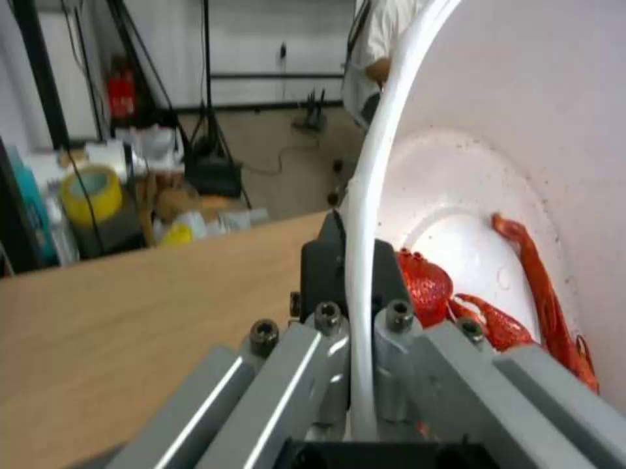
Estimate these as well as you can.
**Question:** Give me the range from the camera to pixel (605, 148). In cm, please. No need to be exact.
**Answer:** 20 cm, roughly.

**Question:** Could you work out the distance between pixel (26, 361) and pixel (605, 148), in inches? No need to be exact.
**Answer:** Estimated: 23 in.

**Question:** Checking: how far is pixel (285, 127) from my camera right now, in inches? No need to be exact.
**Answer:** Pixel (285, 127) sits about 99 in away.

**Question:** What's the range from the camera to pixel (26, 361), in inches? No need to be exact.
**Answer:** The depth is 15 in.

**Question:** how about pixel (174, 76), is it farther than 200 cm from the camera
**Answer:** yes

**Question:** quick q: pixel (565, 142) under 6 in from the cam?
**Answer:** no

